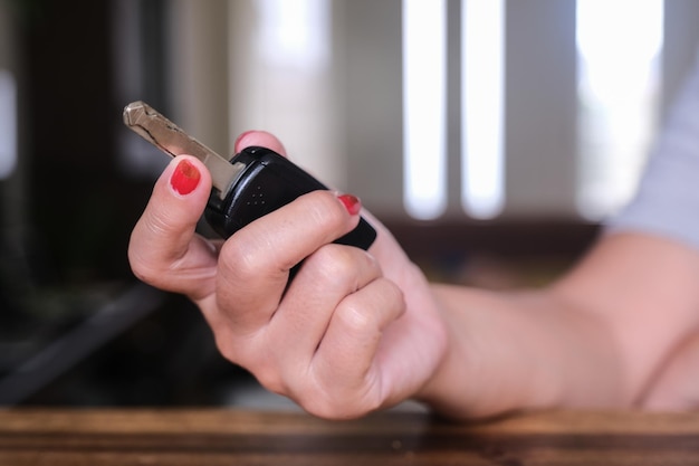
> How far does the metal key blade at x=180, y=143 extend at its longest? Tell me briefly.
My estimate is 39 mm.
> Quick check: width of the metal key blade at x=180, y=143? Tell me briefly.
Approximately 8 mm.
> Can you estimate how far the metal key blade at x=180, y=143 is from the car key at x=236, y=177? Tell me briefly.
They're about 21 mm apart.
